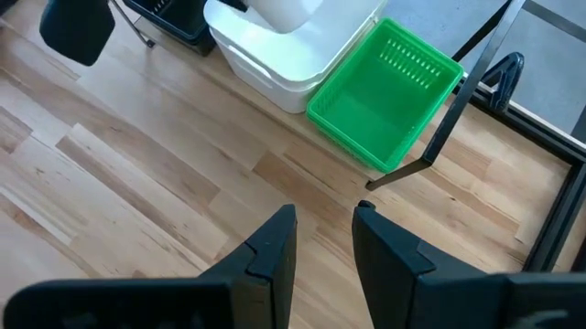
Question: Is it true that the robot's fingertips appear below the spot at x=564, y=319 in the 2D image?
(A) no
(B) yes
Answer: A

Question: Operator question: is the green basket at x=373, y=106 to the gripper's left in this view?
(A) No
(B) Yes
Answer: A

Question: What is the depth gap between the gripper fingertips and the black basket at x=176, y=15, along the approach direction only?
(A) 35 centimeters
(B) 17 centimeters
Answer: A

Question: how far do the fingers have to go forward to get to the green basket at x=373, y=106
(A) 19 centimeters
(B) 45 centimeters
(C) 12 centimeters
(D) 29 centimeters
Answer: D

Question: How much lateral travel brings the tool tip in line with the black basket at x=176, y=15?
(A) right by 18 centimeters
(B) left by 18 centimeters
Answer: B

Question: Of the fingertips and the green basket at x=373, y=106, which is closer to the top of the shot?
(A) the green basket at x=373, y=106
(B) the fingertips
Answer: A

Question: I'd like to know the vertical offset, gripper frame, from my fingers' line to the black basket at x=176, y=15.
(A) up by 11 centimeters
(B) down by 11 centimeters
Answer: A

